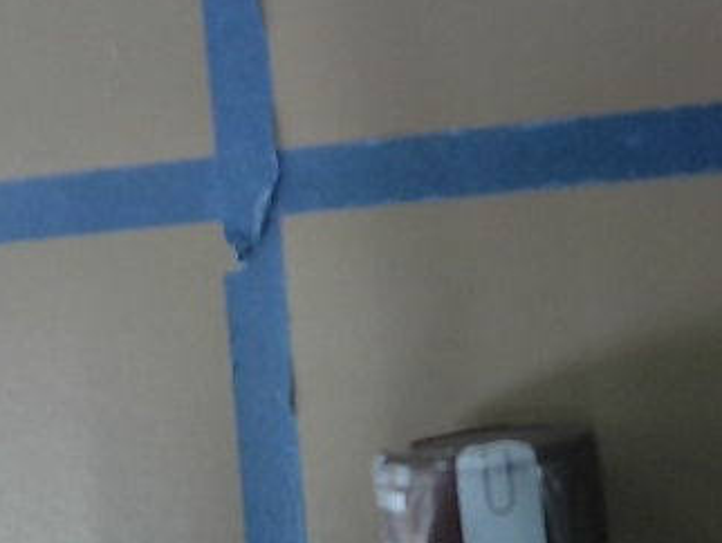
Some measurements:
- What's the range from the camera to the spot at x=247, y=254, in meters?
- Depth: 0.162 meters.
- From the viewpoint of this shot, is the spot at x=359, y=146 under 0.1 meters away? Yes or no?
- No
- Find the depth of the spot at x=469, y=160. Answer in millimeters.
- Roughly 154 millimeters from the viewpoint.
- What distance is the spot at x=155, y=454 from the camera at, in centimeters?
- It's 16.5 centimeters away.
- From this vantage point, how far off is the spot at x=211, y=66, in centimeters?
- I'd estimate 16.4 centimeters.
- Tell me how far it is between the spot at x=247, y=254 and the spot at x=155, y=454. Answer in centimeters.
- Around 3.5 centimeters, point to point.
